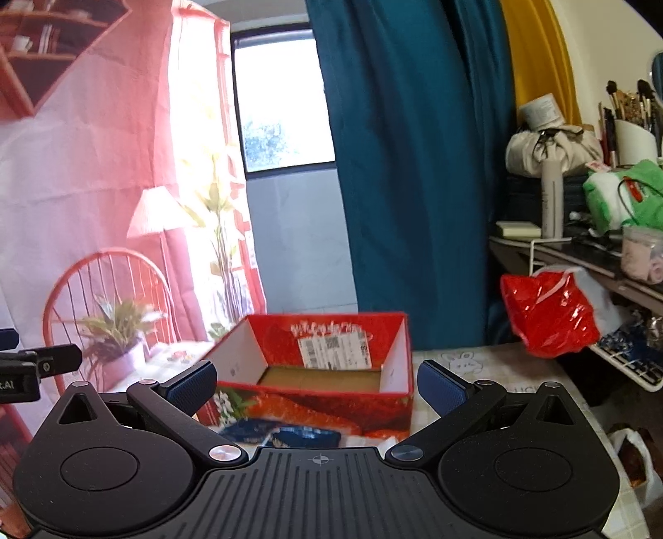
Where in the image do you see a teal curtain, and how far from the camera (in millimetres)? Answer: (406, 166), 514 mm
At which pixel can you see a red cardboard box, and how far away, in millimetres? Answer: (315, 365), 582 mm
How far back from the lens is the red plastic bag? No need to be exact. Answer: About 354 mm.
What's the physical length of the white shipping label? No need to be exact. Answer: About 126 mm.
